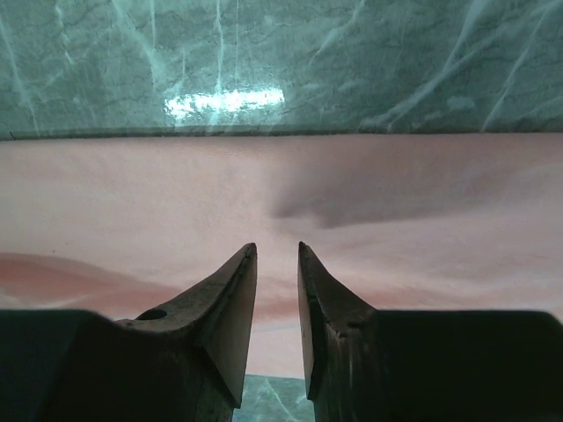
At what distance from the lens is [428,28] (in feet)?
0.345

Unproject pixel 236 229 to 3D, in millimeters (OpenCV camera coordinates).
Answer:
(-27, 11, 179)

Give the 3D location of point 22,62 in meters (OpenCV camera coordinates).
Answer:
(-0.107, -0.059, 0.137)

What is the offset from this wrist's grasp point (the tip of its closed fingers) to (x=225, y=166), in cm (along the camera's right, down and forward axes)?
(-2.2, -3.7, 0.4)

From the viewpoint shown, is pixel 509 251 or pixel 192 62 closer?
pixel 192 62

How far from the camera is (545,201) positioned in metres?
0.137

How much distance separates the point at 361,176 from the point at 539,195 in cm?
7.0

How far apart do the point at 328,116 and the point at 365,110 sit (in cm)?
1.4

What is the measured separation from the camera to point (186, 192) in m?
0.168

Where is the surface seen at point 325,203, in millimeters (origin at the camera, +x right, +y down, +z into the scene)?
(17, -3, 158)

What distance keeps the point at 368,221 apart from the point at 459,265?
52 mm

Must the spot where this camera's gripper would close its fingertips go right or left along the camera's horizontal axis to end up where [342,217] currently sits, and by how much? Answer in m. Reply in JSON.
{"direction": "right", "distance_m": 0.030}

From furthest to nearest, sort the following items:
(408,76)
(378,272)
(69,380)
(378,272)
(408,76)
(69,380)

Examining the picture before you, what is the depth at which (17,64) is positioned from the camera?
0.138 metres

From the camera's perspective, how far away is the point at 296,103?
12.9 cm

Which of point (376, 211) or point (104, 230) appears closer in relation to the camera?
point (376, 211)

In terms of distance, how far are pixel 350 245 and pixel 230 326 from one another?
0.305 ft

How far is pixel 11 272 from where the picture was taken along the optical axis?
23.1 cm

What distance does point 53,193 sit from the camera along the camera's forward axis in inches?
7.32

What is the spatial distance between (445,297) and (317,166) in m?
0.105

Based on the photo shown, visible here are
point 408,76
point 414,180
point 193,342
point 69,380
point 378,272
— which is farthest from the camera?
point 378,272

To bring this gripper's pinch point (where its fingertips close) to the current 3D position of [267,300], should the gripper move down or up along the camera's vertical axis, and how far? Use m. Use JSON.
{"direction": "down", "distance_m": 0.038}

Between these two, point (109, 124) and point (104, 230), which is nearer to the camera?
point (109, 124)

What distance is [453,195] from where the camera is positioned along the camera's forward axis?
0.468 feet

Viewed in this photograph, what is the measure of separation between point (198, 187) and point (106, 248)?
8.9 cm

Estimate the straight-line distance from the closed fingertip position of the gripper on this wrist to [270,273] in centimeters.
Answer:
5.2

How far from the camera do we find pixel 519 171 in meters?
0.130
